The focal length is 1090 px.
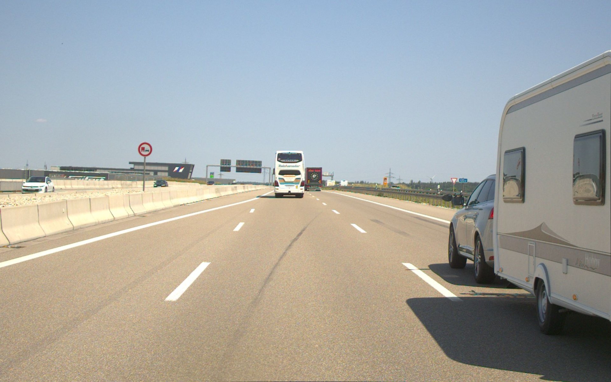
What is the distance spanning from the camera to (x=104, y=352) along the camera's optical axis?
30.8ft

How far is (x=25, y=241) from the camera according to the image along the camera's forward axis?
2425 cm

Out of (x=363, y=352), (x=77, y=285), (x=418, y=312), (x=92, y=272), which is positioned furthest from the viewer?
(x=92, y=272)

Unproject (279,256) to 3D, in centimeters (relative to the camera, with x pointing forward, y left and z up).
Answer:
(2104, 47, -133)

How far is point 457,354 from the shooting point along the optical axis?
9552mm

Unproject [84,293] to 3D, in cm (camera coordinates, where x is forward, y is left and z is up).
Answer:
(1394, 280, -136)

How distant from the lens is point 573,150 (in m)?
9.85

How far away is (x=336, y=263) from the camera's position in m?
19.6

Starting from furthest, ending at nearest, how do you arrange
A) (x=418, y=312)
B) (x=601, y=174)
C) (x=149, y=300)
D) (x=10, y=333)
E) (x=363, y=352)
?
(x=149, y=300)
(x=418, y=312)
(x=10, y=333)
(x=363, y=352)
(x=601, y=174)

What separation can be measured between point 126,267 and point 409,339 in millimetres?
8564

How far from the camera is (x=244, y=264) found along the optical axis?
19.2 metres

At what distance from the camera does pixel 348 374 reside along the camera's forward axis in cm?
856

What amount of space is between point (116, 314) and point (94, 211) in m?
21.6

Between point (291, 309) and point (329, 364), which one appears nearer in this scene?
point (329, 364)

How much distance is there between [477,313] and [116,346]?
178 inches

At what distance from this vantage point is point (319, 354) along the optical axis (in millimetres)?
9503

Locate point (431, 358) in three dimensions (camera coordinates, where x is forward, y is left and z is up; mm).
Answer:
(9288, -1094, -1453)

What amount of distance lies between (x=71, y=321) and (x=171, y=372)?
10.5ft

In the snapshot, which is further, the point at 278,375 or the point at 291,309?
the point at 291,309

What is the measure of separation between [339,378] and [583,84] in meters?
3.41

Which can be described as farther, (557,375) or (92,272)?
(92,272)

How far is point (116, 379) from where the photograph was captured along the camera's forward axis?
8.17 metres

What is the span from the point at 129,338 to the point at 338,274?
288 inches
